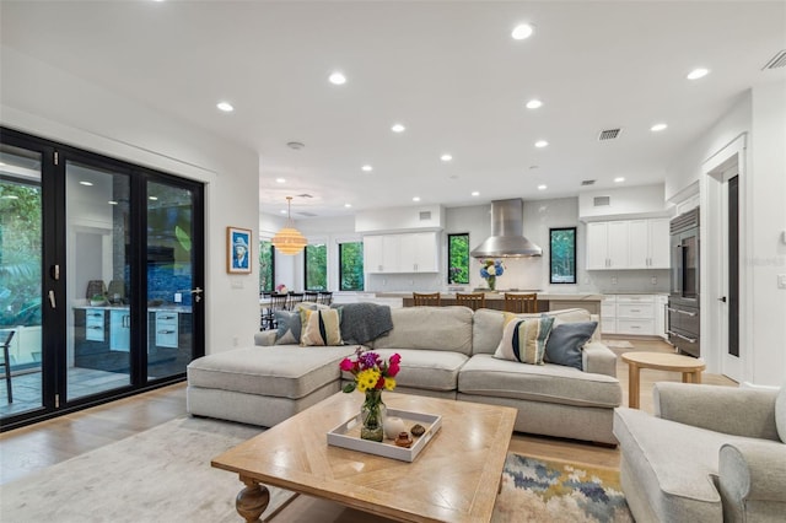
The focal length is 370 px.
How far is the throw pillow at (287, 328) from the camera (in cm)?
369.7
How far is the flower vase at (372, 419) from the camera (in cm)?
170.8
